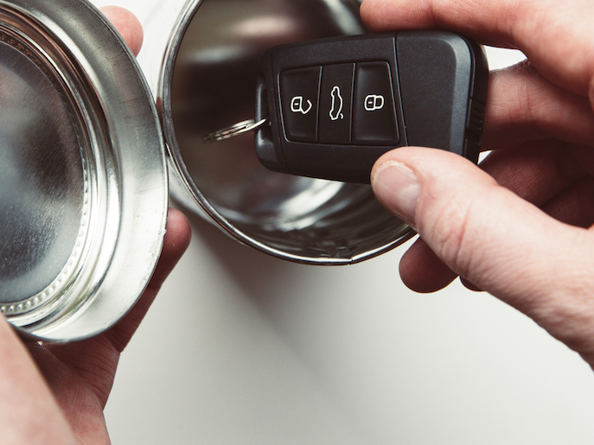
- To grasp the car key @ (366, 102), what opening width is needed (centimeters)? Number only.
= 4.2
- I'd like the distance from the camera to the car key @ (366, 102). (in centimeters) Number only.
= 21.4
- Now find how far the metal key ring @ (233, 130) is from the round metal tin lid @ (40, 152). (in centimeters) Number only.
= 6.3
